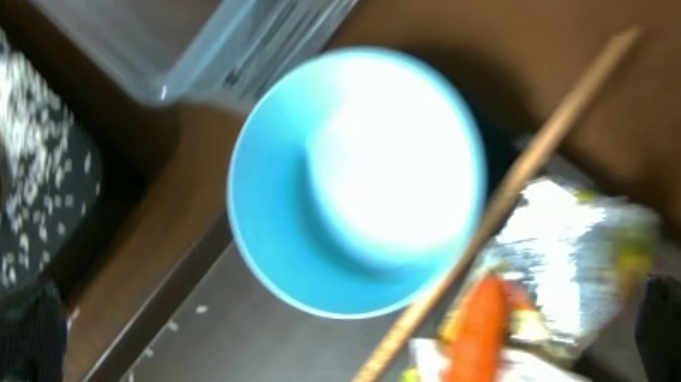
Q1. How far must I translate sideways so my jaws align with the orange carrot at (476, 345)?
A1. 5.2 cm to the right

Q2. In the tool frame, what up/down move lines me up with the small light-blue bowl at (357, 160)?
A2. 7.1 cm down

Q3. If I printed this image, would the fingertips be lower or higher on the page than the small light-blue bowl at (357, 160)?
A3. lower

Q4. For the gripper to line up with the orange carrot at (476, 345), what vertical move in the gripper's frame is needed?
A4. 11.8 cm down

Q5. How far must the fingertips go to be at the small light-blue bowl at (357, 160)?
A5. 20.4 cm

